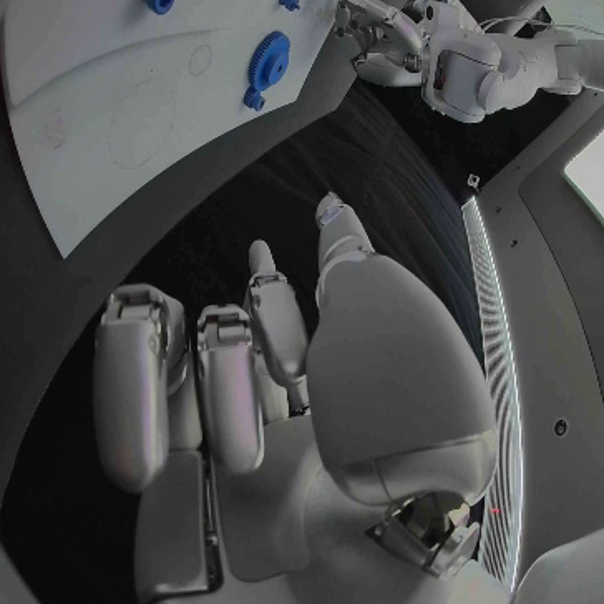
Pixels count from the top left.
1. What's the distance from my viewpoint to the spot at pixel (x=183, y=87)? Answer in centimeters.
13.3 centimeters
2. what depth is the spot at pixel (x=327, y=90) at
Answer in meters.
0.461 meters
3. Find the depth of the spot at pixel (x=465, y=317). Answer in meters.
1.403 meters
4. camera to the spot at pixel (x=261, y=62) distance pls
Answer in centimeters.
17.5 centimeters
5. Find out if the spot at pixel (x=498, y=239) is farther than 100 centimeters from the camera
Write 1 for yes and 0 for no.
1
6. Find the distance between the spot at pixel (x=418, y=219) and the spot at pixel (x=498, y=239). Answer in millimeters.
1115 millimeters
